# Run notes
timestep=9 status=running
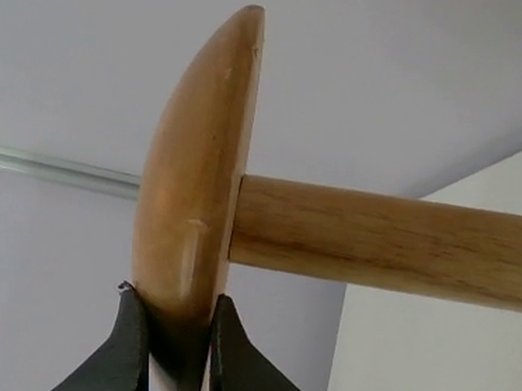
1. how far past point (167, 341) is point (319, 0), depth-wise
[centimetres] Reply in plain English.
In this image, point (319, 0) is behind point (167, 341) by roughly 22.1 centimeters.
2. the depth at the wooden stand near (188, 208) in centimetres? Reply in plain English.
The distance from the camera to the wooden stand near (188, 208) is 10.6 centimeters.
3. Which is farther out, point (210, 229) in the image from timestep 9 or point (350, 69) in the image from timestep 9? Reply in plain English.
Ranking point (210, 229) in the image from timestep 9 and point (350, 69) in the image from timestep 9 by depth, the farther comes out as point (350, 69) in the image from timestep 9.
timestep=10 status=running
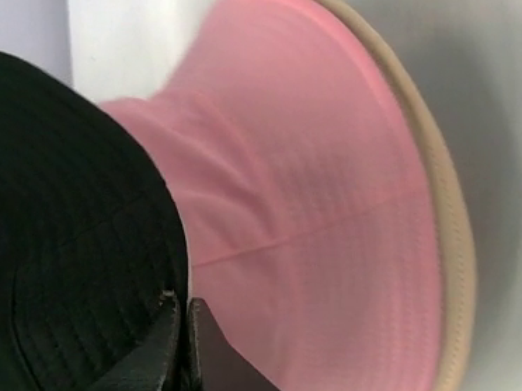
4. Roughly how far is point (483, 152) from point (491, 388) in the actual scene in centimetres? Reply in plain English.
As the crow flies, point (483, 152) to point (491, 388) is 12.8 centimeters.
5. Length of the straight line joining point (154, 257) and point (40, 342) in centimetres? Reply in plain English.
The direct distance between point (154, 257) and point (40, 342) works out to 4.8 centimeters.
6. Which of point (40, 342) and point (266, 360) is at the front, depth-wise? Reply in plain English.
In this photo, of point (40, 342) and point (266, 360), the one closer to the camera is point (40, 342).
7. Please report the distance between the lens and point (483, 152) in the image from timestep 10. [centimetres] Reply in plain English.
From the look of it, point (483, 152) in the image from timestep 10 is 30.6 centimeters from the camera.
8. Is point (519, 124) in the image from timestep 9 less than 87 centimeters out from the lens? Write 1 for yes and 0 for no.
1
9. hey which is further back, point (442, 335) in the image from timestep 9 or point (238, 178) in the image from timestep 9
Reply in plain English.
Out of point (442, 335) in the image from timestep 9 and point (238, 178) in the image from timestep 9, the one further from the camera is point (442, 335) in the image from timestep 9.
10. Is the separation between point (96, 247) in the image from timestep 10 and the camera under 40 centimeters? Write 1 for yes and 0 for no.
1
